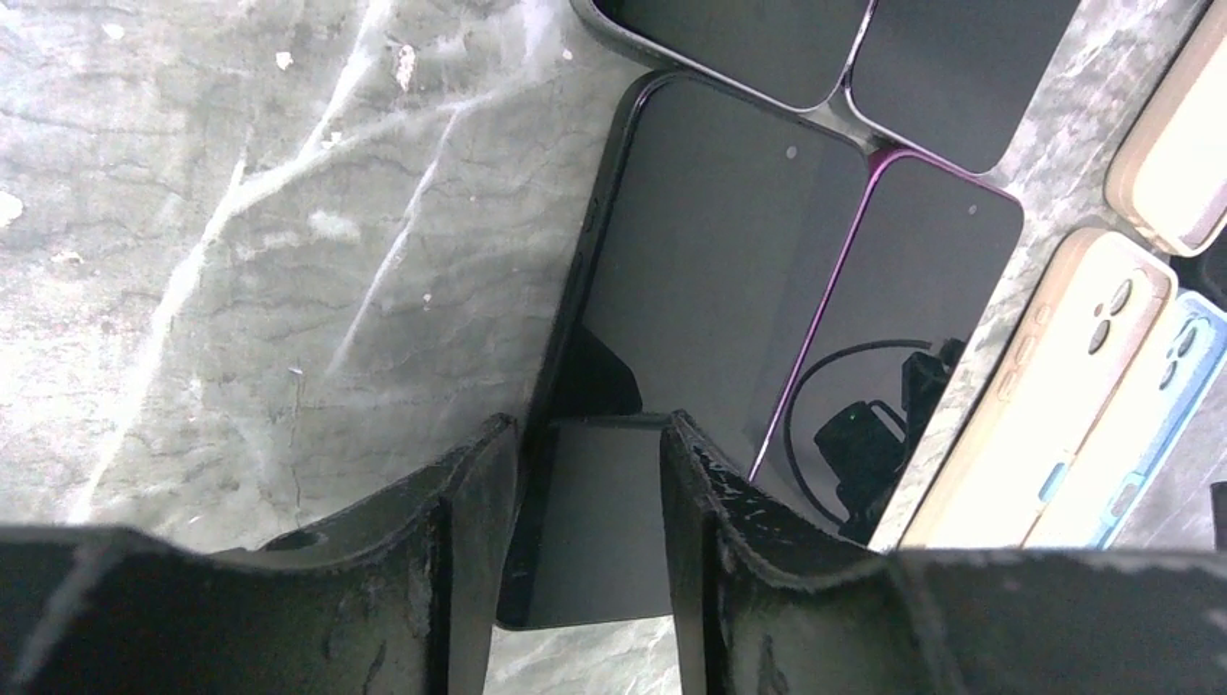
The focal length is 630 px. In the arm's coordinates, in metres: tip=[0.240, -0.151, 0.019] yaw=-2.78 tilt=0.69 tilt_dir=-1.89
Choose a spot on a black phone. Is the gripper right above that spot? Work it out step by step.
Black phone: pixel (709, 275)
Spot straight below the gripper: (575, 413)
Error right in the image ≈ 0.035 m
Error up in the image ≈ 0.032 m
Image right, in the arm's axes = (cos(yaw), sin(yaw)) = (cos(-2.78), sin(-2.78)) = (-0.935, -0.354)
Image up, in the arm's axes = (-sin(yaw), cos(yaw)) = (0.354, -0.935)
Move = error right × image right + error up × image up = 0.035 × (-0.935, -0.354) + 0.032 × (0.354, -0.935) = (-0.021, -0.042) m
Goal = tip + move = (0.240, -0.151) + (-0.021, -0.042) = (0.219, -0.193) m
Length of the move = √((-0.021)² + (-0.042)²) = 0.047 m
Lined up (within 0.02 m)? 0.047 ≥ 0.02, so no
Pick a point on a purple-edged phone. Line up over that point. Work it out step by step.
Purple-edged phone: pixel (897, 290)
Spot straight below the gripper: (575, 413)
Error right in the image ≈ 0.100 m
Error up in the image ≈ 0.022 m
Image right, in the arm's axes = (cos(yaw), sin(yaw)) = (cos(-2.78), sin(-2.78)) = (-0.935, -0.354)
Image up, in the arm's axes = (-sin(yaw), cos(yaw)) = (0.354, -0.935)
Move = error right × image right + error up × image up = 0.100 × (-0.935, -0.354) + 0.022 × (0.354, -0.935) = (-0.086, -0.056) m
Goal = tip + move = (0.240, -0.151) + (-0.086, -0.056) = (0.154, -0.207) m
Length of the move = √((-0.086)² + (-0.056)²) = 0.103 m
Lined up to begin with (within 0.02 m)? 0.103 ≥ 0.02, so no
